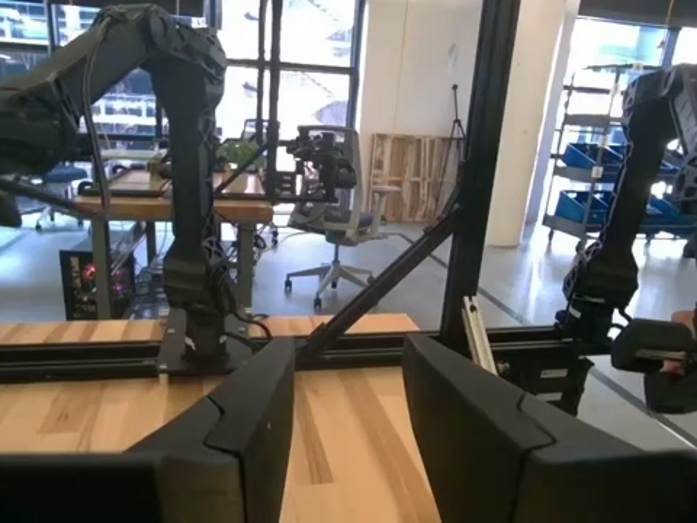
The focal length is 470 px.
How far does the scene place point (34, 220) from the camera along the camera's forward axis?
4.214 m

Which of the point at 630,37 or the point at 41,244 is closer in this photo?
the point at 41,244

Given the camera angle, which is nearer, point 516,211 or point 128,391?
point 128,391

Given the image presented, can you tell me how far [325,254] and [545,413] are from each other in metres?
3.649

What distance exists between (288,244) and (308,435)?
139.48 inches

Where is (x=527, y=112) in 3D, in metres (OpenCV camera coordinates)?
(1.522, -1.273, 4.148)

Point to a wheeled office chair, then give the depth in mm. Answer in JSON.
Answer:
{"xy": [330, 218], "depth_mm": 2819}

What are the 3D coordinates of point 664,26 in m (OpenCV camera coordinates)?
(2.912, -2.172, 4.581)

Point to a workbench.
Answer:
[157,183]

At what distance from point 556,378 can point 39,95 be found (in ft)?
2.508

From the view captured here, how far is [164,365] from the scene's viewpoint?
596mm

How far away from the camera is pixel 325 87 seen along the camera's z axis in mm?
4156

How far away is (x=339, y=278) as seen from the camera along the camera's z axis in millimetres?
3061

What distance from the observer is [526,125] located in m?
4.177

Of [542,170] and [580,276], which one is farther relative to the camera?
[542,170]

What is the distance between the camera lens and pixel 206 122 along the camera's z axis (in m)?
0.540

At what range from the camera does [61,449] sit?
46.2 centimetres

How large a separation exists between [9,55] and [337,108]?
9.620ft

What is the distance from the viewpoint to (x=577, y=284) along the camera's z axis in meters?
0.765
